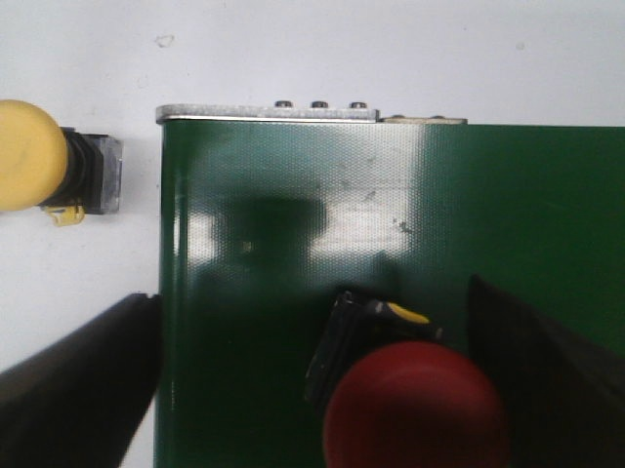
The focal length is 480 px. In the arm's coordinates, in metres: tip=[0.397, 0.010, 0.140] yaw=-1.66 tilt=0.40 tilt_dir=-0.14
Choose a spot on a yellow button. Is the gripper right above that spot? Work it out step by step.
Yellow button: pixel (33, 148)
Going straight down, the gripper lands at: (304, 313)
Gap right in the picture ≈ -0.093 m
Gap up in the picture ≈ 0.055 m
Picture right, in the arm's axes = (cos(yaw), sin(yaw)) = (cos(-1.66), sin(-1.66)) = (-0.089, -0.996)
Picture up, in the arm's axes = (-sin(yaw), cos(yaw)) = (0.996, -0.089)
Move = gap right * picture right + gap up * picture up = -0.093 * (-0.089, -0.996) + 0.055 * (0.996, -0.089) = (0.063, 0.088) m
New position = tip + move = (0.397, 0.010) + (0.063, 0.088) = (0.460, 0.098) m
Length of the move = sqrt(0.063^2 + 0.088^2) = 0.108 m
Lined up (within 0.02 m)? 0.108 >= 0.02, so no
